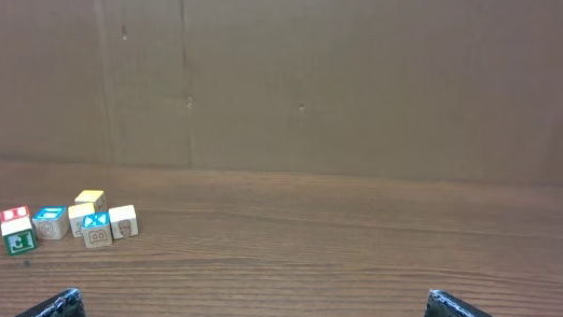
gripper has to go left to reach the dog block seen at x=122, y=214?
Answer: yes
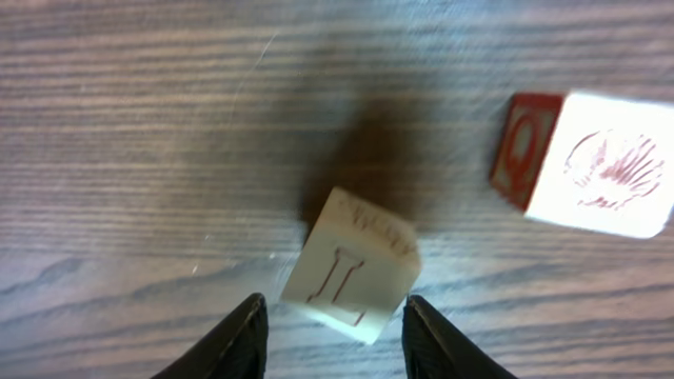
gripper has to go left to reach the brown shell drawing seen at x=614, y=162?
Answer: no
